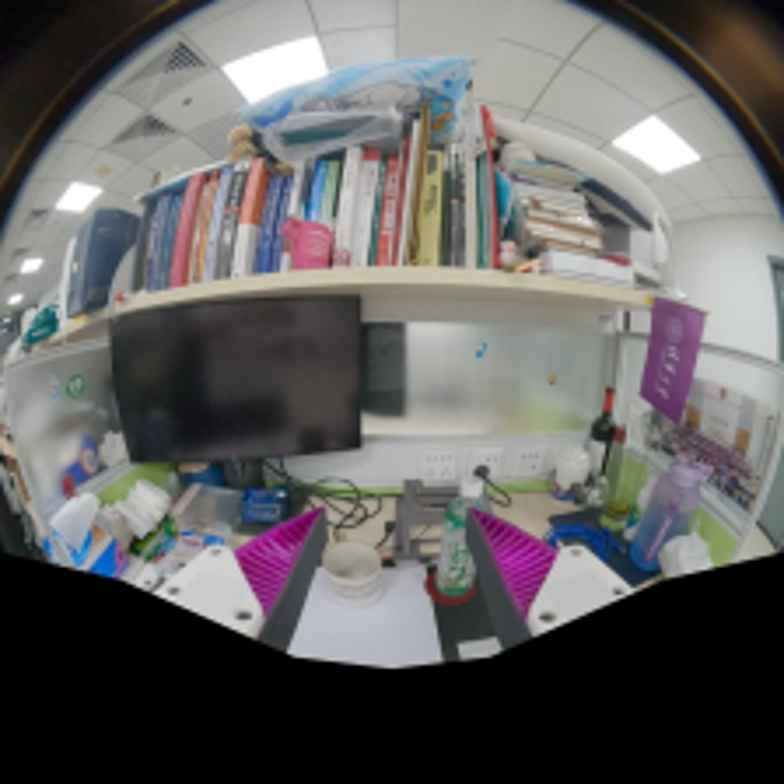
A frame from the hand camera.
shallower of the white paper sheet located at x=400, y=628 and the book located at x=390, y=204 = the white paper sheet
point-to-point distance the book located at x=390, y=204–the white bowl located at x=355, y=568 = 0.590 m
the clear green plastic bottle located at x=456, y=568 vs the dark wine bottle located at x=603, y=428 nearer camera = the clear green plastic bottle
